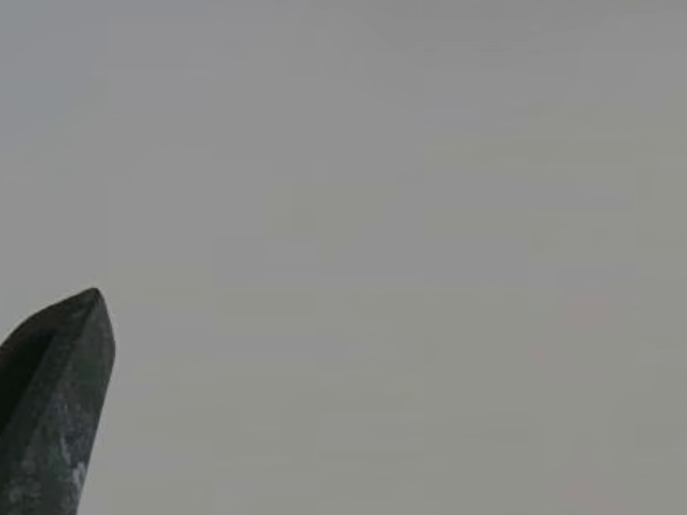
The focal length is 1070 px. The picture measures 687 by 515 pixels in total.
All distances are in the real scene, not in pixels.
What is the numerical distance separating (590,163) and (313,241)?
0.077 m

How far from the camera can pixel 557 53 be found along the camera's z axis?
1.085 ft

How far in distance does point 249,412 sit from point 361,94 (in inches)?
5.08

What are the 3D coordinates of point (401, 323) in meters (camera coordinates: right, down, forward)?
(0.014, 0.016, 0.249)

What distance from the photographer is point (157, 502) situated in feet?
0.720

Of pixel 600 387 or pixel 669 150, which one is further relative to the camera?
pixel 669 150

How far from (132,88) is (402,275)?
13.5 cm

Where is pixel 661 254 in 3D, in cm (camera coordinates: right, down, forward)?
(7.7, -0.1, 25.5)

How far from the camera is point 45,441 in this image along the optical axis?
102 millimetres

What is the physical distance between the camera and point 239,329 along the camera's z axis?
25.7cm

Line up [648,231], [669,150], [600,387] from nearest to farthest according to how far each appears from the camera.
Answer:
[600,387]
[648,231]
[669,150]

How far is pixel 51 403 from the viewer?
0.103m

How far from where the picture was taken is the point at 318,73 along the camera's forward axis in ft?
1.124

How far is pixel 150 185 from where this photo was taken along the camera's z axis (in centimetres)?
30.9

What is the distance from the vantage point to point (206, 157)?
0.316 meters

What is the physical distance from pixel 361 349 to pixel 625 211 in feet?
0.258

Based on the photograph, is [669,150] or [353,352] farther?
[669,150]

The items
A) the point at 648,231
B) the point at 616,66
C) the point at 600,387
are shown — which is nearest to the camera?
the point at 600,387

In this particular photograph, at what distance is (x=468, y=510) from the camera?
20.5cm

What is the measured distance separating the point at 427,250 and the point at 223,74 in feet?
0.384

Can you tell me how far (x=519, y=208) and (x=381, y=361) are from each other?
0.207ft

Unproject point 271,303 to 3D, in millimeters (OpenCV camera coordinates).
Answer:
(-17, 12, 262)
